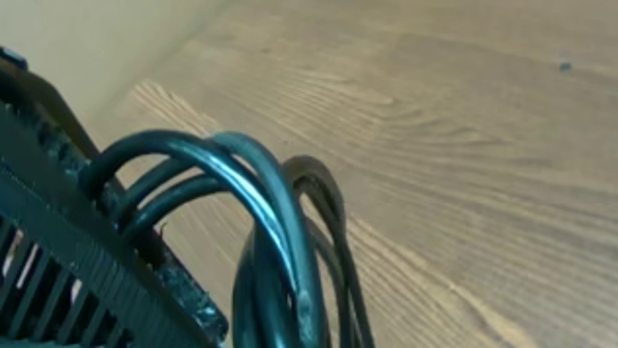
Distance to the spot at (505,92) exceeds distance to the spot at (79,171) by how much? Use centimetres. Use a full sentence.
The depth of the spot at (505,92) exceeds that of the spot at (79,171) by 42.2 centimeters.
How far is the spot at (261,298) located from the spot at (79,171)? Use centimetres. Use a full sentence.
A straight line from the spot at (261,298) to the spot at (79,171) would be 5.3 centimeters long.
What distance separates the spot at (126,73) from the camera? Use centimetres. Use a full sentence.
The estimated depth of the spot at (126,73) from the camera is 95.4 centimeters.
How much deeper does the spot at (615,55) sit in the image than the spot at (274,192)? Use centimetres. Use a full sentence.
How much farther the spot at (615,55) is than the spot at (274,192) from the camera: 41.3 centimeters.
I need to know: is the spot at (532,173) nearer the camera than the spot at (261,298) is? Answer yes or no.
No
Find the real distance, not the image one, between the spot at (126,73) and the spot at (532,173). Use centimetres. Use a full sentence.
The distance from the spot at (126,73) to the spot at (532,173) is 66.8 centimeters.
